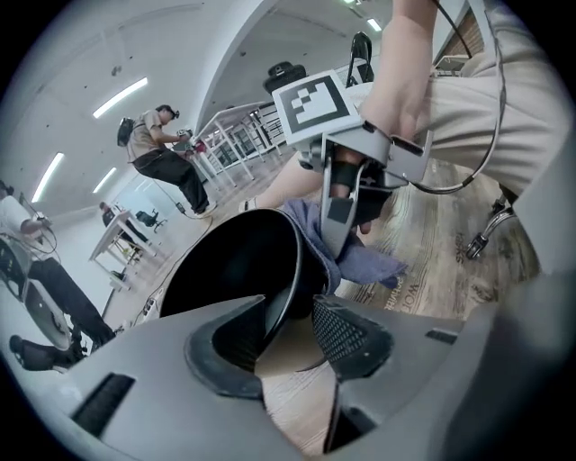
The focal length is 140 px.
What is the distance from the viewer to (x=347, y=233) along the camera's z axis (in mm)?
127

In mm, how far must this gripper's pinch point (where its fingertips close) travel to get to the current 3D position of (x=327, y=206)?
81

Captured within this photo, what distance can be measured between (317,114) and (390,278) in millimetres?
182

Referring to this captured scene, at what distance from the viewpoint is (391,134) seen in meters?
0.100

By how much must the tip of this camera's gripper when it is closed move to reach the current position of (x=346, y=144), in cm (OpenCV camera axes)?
(3.6, -12.0, -1.9)

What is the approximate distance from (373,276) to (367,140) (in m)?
0.130

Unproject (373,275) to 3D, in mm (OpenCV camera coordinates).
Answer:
(90, 48, 127)

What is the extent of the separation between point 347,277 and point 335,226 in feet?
0.205

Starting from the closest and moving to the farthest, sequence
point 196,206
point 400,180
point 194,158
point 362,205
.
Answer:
point 400,180, point 362,205, point 196,206, point 194,158

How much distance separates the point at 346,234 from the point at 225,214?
112.8 centimetres

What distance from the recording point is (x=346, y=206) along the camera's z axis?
0.117 metres

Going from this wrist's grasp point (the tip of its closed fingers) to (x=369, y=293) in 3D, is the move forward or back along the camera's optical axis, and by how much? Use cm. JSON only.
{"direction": "forward", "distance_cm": 15.8}

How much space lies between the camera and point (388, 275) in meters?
0.123

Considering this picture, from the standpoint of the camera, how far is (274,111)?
2.209 metres

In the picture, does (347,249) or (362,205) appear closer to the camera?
(347,249)

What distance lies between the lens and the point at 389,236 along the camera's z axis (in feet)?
1.115

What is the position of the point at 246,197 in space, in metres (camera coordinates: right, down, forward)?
(-0.379, -0.285, 1.146)

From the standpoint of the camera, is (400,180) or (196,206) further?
(196,206)

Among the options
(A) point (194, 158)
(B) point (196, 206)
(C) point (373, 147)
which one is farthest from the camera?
(A) point (194, 158)

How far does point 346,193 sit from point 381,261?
0.268ft

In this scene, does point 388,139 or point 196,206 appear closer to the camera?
point 388,139

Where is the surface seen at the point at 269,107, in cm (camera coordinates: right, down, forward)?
(-39.1, -242.5, 213.9)

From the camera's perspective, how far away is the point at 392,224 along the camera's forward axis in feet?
1.176

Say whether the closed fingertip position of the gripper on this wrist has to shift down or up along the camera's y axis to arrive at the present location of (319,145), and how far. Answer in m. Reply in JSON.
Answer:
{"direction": "up", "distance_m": 0.129}

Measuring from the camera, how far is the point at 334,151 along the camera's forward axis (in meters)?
0.111

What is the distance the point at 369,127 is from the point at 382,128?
1.04 inches

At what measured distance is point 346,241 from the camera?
14.5cm
